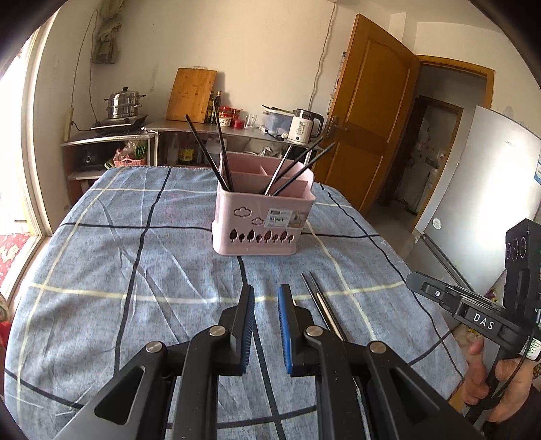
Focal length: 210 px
Depth check: which is nearer the camera, the blue plaid blanket at (x=142, y=256) or the brown wooden door at (x=369, y=135)? the blue plaid blanket
How far does the pink caddy at (x=263, y=217) lie from the point of view of this shot in inches? About 12.1 inches.
Given 20 inches, is the steel steamer pot at (x=123, y=104) nearer the camera than that? No.
Tell me the distance between the camera and the white electric kettle at (x=302, y=126). Give it in inches. Close to 47.2 inches.
What's the range from the camera to the wooden cutting board at (x=191, y=94) in inches? It's 47.2 inches away.
is the surface at (x=184, y=256) nearer to camera compared to the surface at (x=169, y=361) No.
The surface at (x=300, y=210) or the surface at (x=327, y=167), which one's closer? Looks like the surface at (x=300, y=210).
